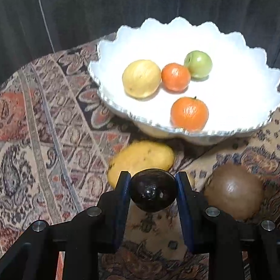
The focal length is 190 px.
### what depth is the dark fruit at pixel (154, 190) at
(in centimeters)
10 cm

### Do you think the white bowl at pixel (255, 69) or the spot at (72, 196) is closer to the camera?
the spot at (72, 196)

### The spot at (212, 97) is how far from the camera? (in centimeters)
27 cm

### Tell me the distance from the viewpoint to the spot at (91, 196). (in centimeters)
20 cm

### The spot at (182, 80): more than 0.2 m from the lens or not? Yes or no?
yes

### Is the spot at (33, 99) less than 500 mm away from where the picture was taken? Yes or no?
yes

